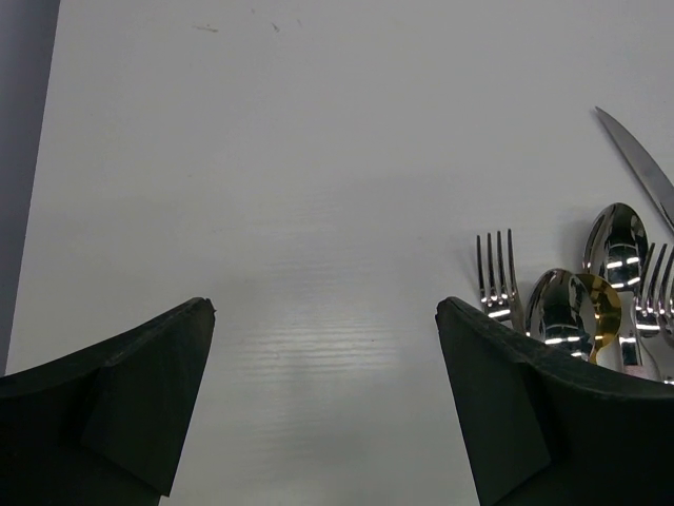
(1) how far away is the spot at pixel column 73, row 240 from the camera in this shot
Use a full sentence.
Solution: The camera is separated from the spot at pixel column 73, row 240 by 28.4 cm.
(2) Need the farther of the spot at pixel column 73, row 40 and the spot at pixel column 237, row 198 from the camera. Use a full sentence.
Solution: Of the spot at pixel column 73, row 40 and the spot at pixel column 237, row 198, the one with the larger depth is the spot at pixel column 73, row 40.
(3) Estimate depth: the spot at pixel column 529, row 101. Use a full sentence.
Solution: The range from the camera to the spot at pixel column 529, row 101 is 29.5 cm.
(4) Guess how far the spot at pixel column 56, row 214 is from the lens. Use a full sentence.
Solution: The spot at pixel column 56, row 214 lies at roughly 29.0 cm from the camera.
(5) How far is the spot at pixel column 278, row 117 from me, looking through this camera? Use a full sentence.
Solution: The camera's distance to the spot at pixel column 278, row 117 comes out to 30.3 cm.
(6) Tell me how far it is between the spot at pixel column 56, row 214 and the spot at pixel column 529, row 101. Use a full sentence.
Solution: The spot at pixel column 56, row 214 and the spot at pixel column 529, row 101 sit about 34.8 cm from each other.
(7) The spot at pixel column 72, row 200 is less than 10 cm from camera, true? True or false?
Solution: False.
